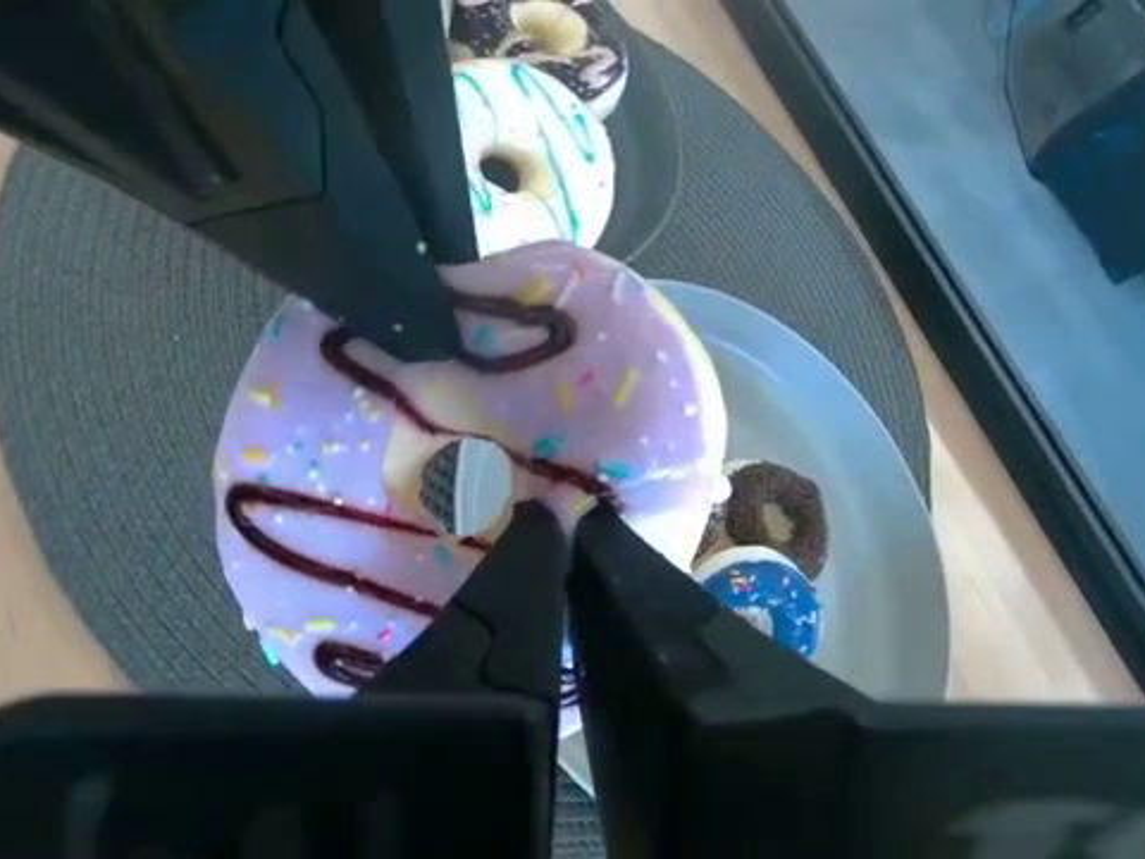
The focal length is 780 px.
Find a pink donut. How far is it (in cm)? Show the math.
Pixel: (578, 382)
Endpoints: (218, 533), (704, 355)
Apparent size = √((704 - 218)² + (533 - 355)²) = 518 px
True size ≈ 7.9 cm
Distance = focal length · true size / apparent size = 780 · 7.9 / 518 = 11.9 cm
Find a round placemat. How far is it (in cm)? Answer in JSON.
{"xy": [122, 309], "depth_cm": 23.4}
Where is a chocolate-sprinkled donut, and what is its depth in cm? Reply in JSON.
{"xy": [556, 34], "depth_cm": 31.0}
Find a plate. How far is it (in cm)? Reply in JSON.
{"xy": [807, 425], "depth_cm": 31.6}
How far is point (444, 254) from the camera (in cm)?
11.6
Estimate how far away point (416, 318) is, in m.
0.109
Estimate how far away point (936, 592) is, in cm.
28.8
